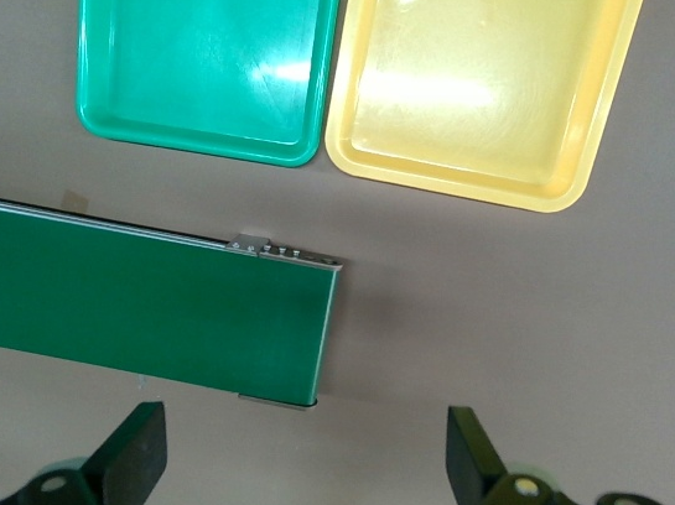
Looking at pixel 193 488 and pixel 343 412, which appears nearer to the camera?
pixel 343 412

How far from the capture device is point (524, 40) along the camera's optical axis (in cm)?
46.4

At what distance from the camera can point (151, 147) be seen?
0.517 metres

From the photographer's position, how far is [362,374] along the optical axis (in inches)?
22.23

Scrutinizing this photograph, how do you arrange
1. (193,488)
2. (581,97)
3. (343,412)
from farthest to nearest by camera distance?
(193,488) → (343,412) → (581,97)

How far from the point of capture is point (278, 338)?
0.487 m

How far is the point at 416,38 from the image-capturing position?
47.1 cm

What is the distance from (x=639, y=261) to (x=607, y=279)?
1.48 inches

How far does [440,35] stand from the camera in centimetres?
46.8

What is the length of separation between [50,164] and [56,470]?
512mm

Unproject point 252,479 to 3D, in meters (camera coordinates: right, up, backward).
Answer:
(-0.108, -0.288, -0.610)

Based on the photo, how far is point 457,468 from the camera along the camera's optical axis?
135mm

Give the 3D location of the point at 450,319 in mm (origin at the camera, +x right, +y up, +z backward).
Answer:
(127, -76, -541)

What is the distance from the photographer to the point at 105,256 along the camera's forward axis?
0.477 metres

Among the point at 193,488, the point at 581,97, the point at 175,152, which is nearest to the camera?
the point at 581,97

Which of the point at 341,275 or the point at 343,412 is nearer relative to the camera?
the point at 341,275

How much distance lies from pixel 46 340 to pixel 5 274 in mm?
80

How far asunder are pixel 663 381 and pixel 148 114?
646 mm

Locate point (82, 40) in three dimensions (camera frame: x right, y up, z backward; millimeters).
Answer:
(-254, 211, -471)

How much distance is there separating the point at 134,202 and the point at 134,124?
0.281 feet

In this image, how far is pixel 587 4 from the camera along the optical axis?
17.81 inches

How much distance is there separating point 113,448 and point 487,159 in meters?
0.454

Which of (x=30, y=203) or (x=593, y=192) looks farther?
(x=30, y=203)
